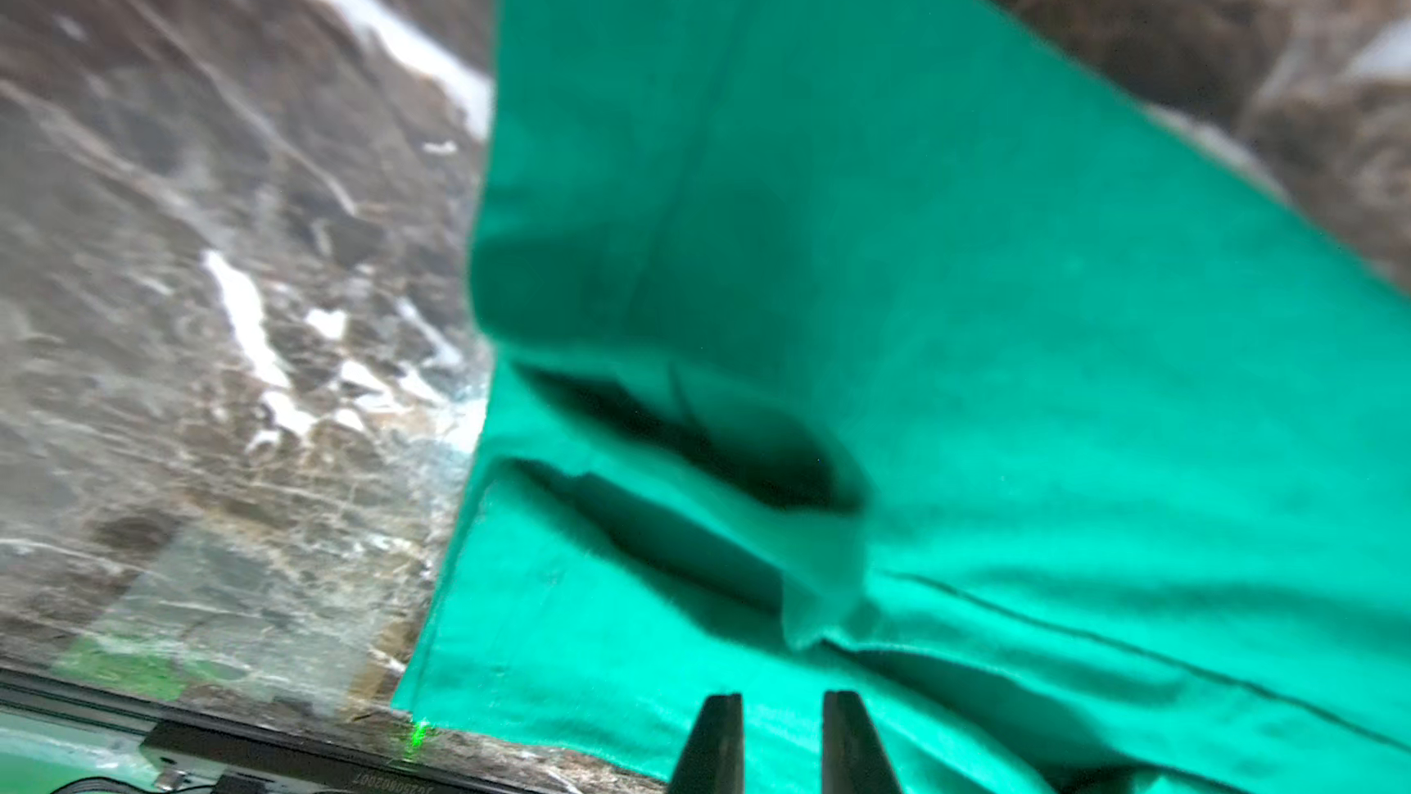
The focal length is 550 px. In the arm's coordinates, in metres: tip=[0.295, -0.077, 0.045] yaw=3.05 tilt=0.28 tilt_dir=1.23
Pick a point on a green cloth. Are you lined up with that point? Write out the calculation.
Green cloth: at (963, 419)
Going straight down, the gripper lands at: (790, 555)
Gap right in the picture ≈ 0.027 m
Gap up in the picture ≈ 0.040 m
Picture right, in the arm's axes = (cos(yaw), sin(yaw)) = (cos(3.05), sin(3.05)) = (-0.996, 0.091)
Picture up, in the arm's axes = (-sin(yaw), cos(yaw)) = (-0.091, -0.996)
Move = gap right · picture right + gap up · picture up = 0.027 · (-0.996, 0.091) + 0.040 · (-0.091, -0.996) = (-0.031, -0.037) m
New position = tip + move = (0.295, -0.077) + (-0.031, -0.037) = (0.264, -0.114) m
Length of the move = √((-0.031)² + (-0.037)²) = 0.048 m
Lined up (within 0.02 m)? 0.048 ≥ 0.02, so no
